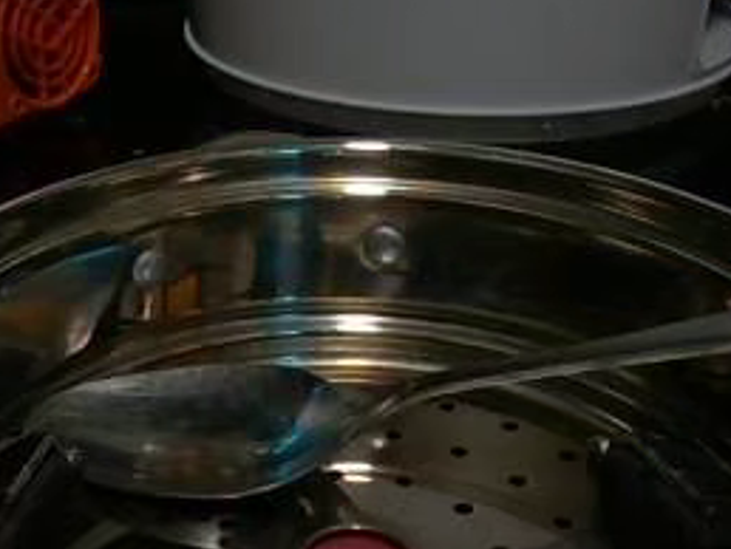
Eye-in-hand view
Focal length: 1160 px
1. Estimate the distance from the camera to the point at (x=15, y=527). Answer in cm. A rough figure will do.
8
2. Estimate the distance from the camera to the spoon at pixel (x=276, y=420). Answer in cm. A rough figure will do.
22
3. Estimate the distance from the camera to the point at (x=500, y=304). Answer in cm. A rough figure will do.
25
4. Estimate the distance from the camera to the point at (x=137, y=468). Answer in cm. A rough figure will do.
21
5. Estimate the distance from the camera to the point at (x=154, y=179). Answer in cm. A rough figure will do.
23
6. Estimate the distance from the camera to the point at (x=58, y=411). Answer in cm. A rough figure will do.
22
